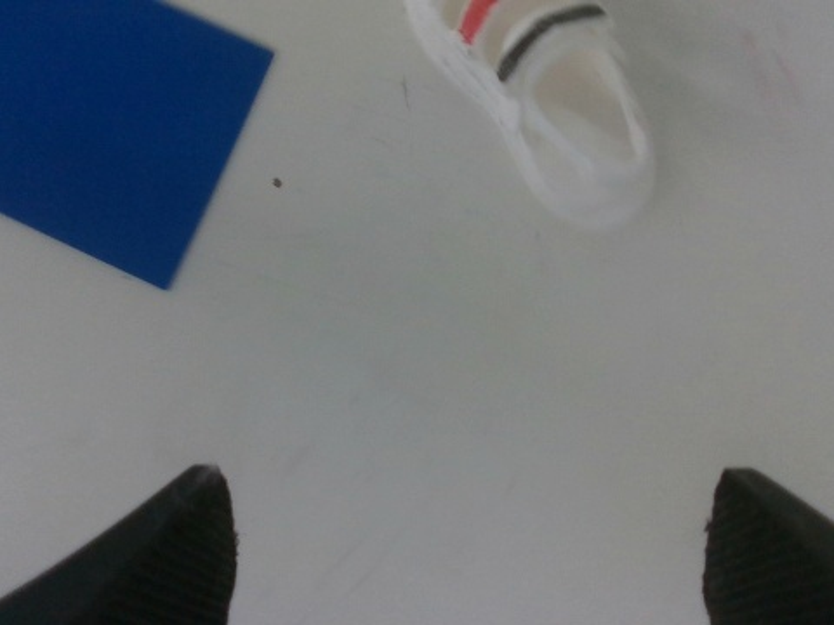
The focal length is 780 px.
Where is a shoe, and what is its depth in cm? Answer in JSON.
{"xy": [544, 87], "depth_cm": 30.5}
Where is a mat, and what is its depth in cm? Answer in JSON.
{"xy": [49, 120], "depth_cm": 31.2}
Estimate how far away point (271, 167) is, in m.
0.31
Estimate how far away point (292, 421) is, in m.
0.32
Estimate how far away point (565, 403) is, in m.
0.32
